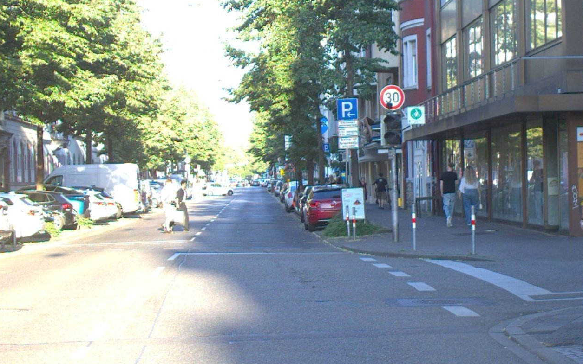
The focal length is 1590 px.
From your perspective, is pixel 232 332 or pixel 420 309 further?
pixel 420 309

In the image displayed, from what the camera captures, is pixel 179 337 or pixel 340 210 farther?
pixel 340 210

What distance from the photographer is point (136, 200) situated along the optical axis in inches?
2968

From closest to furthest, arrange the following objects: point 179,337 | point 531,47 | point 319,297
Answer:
point 179,337, point 319,297, point 531,47

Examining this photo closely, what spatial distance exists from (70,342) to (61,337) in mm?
557

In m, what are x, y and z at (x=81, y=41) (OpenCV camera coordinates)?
(-6.71, -4.45, 50.72)

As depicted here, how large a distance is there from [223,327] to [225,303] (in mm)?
2878

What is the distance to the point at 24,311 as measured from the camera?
18124 mm

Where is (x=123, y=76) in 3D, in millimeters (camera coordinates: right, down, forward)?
(-5525, -3450, 52214)

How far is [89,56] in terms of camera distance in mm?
49170

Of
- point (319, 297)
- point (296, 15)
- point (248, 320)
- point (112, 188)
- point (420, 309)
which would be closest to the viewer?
point (248, 320)

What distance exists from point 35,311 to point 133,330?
2839 mm

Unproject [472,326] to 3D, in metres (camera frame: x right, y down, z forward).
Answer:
(1.83, 1.45, 16.16)

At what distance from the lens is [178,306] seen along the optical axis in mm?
18823

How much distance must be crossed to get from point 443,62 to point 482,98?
62.4ft

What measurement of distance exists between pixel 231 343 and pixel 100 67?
38848 mm

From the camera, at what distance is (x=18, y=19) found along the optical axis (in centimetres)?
4732

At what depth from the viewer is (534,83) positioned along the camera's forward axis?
40.8m

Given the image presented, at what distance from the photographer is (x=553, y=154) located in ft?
129

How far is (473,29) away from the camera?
53.0 m

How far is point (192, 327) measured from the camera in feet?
53.3

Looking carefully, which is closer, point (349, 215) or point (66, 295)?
point (66, 295)

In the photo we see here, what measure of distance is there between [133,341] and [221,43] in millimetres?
56088
